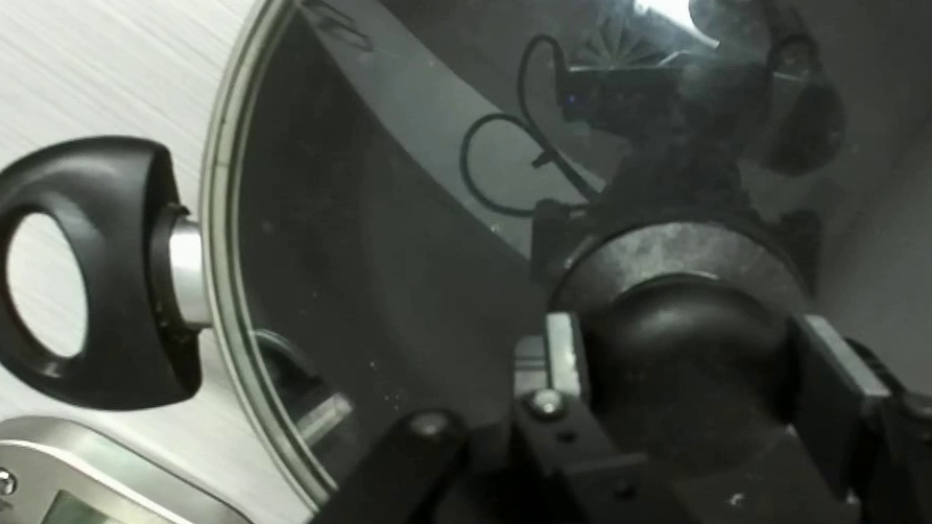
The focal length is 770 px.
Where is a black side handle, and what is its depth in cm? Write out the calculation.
Position in the image: (92, 181)
Edge pixels: (61, 144), (88, 407)
Size in the image = √((88 − 61)² + (407 − 144)²) = 264 px
Actual size ≈ 7.7 cm
Distance = focal length × actual size / size in the image = 770 × 7.7 / 264 = 22.5 cm
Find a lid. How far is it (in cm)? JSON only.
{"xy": [866, 79], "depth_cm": 18.4}
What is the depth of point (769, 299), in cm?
16.7
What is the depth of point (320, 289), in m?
0.21
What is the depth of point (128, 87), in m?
0.30
